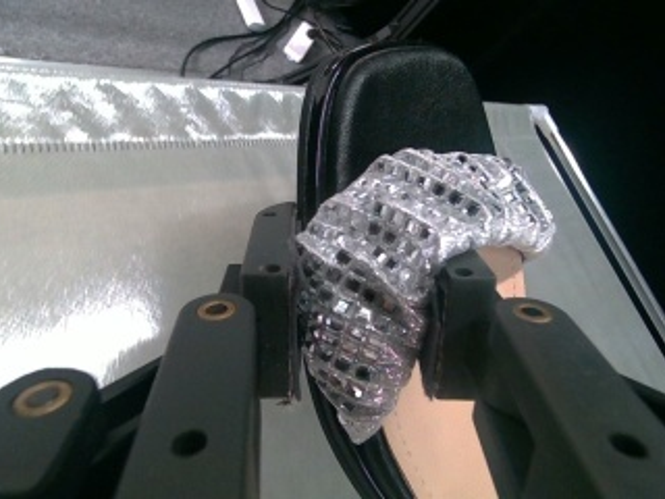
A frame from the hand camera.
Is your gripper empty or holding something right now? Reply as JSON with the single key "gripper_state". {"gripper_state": "holding something"}
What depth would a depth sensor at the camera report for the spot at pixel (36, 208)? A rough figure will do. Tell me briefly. Its depth is about 128 millimeters.
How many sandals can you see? I can see one sandal.
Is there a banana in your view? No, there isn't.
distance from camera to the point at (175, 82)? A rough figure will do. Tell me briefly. 174 millimeters or so.
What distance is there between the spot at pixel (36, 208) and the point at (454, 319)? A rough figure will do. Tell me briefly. I'd say 120 millimeters.
